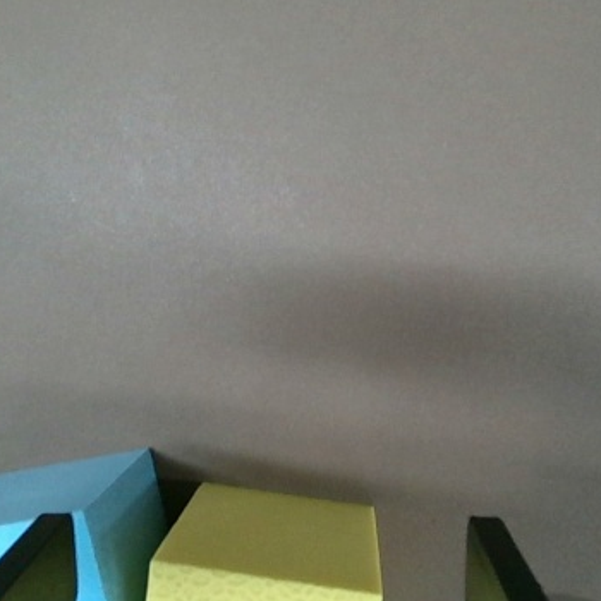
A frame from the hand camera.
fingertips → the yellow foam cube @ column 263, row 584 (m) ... 0.010
